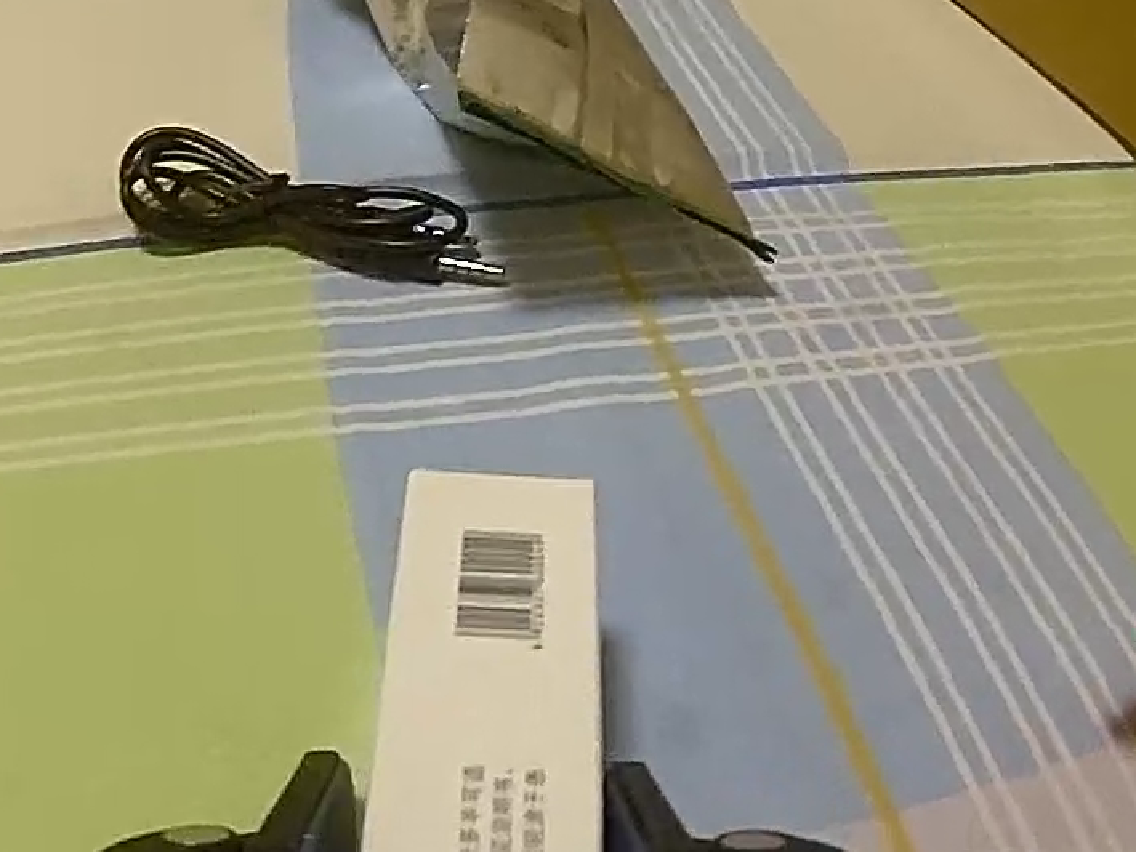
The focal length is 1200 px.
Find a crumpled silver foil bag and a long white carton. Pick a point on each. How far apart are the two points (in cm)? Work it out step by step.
Crumpled silver foil bag: at (524, 36), depth ≈ 23.8 cm
Long white carton: at (492, 724), depth ≈ 13.4 cm
Difference in the image plane ≈ 12.3 cm
Depth difference = 23.8 - 13.4 = 10.4 cm
Total distance = √(difference in the image plane² + depth difference²) = √(12.3² + 10.4²) = 16.1 cm
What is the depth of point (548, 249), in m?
0.273
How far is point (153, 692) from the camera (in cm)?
18.6
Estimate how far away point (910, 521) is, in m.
0.217
